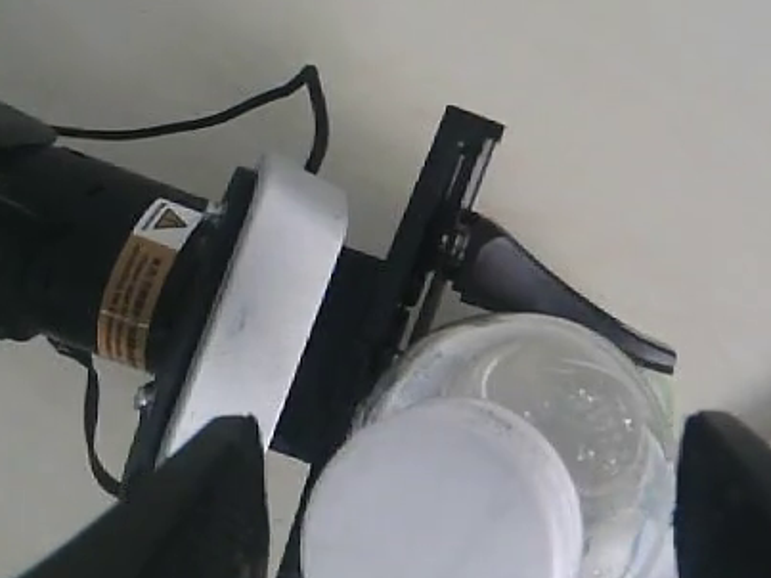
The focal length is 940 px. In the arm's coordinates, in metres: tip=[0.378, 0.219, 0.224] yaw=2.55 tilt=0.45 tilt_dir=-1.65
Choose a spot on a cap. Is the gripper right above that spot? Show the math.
Cap: at (439, 546)
Where the gripper would land: (492, 466)
Offset right in the picture ≈ -0.007 m
Offset up in the picture ≈ -0.011 m
Picture right, in the arm's axes = (cos(yaw), sin(yaw)) = (cos(2.55), sin(2.55)) = (-0.830, 0.558)
Picture up, in the arm's axes = (-sin(yaw), cos(yaw)) = (-0.558, -0.830)
Move = offset right * picture right + offset up * picture up = -0.007 * (-0.830, 0.558) + (-0.011) * (-0.558, -0.830) = (0.012, 0.005) m
Goal = tip + move = (0.378, 0.219) + (0.012, 0.005) = (0.390, 0.224) m
Length of the move = sqrt(0.012^2 + 0.005^2) = 0.013 m
Lined up (within 0.02 m)? 0.013 < 0.02, so yes
